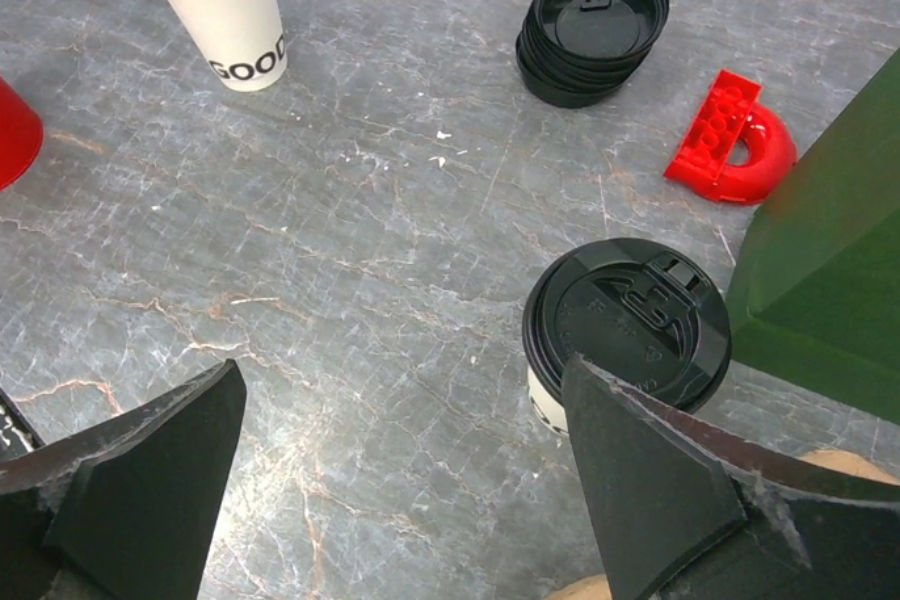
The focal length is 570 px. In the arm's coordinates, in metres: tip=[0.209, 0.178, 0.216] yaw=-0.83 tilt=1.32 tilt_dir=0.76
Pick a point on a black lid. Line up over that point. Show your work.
Black lid: at (625, 303)
Spot straight below the gripper: (430, 484)
Gap right in the image ≈ 0.091 m
Gap up in the image ≈ 0.060 m
Image right, in the arm's axes = (cos(yaw), sin(yaw)) = (cos(-0.83), sin(-0.83)) = (0.675, -0.738)
Image up, in the arm's axes = (-sin(yaw), cos(yaw)) = (0.738, 0.675)
Move = gap right · image right + gap up · image up = 0.091 · (0.675, -0.738) + 0.060 · (0.738, 0.675) = (0.106, -0.027) m
Target = tip + move = (0.209, 0.178) + (0.106, -0.027) = (0.315, 0.151) m
Length of the move = √(0.106² + (-0.027)²) = 0.109 m
Lined up already (within 0.02 m)? 0.109 ≥ 0.02, so no
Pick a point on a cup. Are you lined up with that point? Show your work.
Cup: at (231, 19)
Spot straight below the gripper: (430, 484)
Gap right in the image ≈ -0.137 m
Gap up in the image ≈ 0.316 m
Image right, in the arm's axes = (cos(yaw), sin(yaw)) = (cos(-0.83), sin(-0.83)) = (0.675, -0.738)
Image up, in the arm's axes = (-sin(yaw), cos(yaw)) = (0.738, 0.675)
Move = gap right · image right + gap up · image up = -0.137 · (0.675, -0.738) + 0.316 · (0.738, 0.675) = (0.141, 0.314) m
Target = tip + move = (0.209, 0.178) + (0.141, 0.314) = (0.350, 0.492) m
Length of the move = √(0.141² + 0.314²) = 0.344 m
Lined up (within 0.02 m)? 0.344 ≥ 0.02, so no
